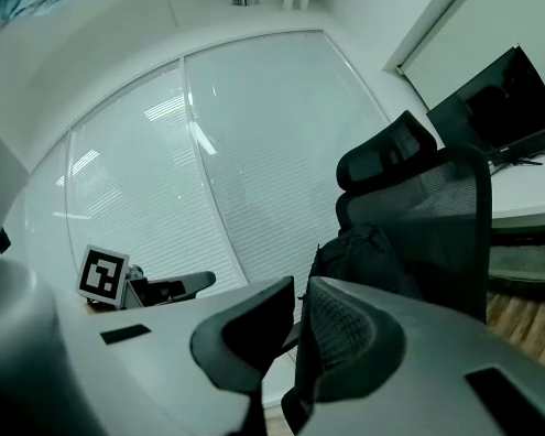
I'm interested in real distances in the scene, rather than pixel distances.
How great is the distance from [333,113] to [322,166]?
0.379m

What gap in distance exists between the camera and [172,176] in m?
0.846

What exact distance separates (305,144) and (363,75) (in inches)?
32.28

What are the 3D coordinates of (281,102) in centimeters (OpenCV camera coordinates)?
(3.5, -69.3, 86.1)

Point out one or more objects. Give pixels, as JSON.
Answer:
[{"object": "mesh backrest", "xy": [455, 208]}]

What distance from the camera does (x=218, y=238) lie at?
2.731 ft

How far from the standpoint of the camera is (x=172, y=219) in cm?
83.6

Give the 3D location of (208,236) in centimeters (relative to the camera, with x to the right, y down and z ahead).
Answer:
(-32.0, 9.4, 83.3)

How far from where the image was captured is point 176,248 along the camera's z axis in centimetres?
82.9

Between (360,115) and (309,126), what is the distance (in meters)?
0.378

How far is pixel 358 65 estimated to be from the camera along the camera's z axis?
0.853 m

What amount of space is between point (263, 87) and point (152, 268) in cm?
124.0

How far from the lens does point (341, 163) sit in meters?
0.570

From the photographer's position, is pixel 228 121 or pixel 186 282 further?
pixel 228 121

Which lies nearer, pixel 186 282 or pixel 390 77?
pixel 186 282

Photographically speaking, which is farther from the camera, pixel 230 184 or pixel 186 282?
pixel 230 184

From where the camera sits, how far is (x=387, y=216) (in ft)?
1.543

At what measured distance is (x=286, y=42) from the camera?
0.883 metres
